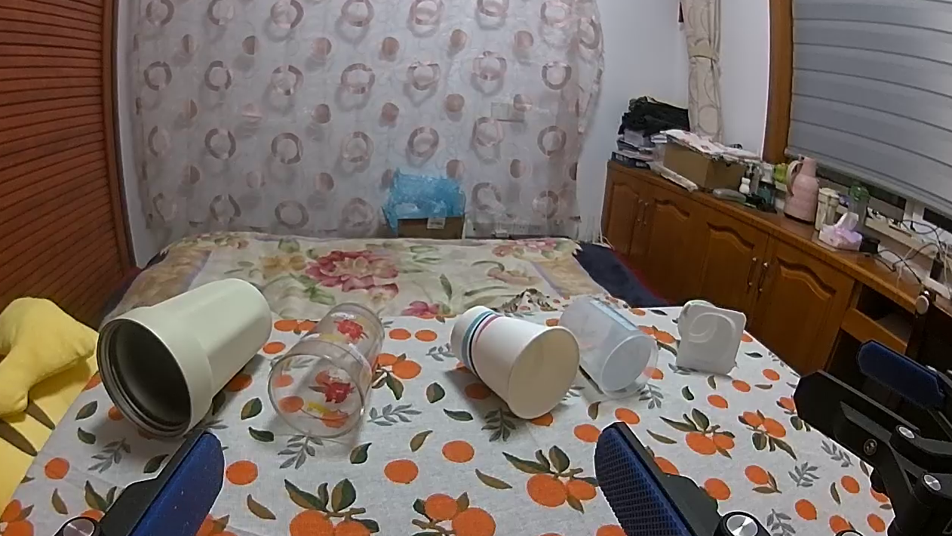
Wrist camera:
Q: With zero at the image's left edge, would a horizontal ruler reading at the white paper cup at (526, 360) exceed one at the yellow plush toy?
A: Yes
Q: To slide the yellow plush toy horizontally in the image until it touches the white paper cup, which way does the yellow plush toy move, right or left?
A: Right
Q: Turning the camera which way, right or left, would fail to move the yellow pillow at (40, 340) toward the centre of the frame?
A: Right
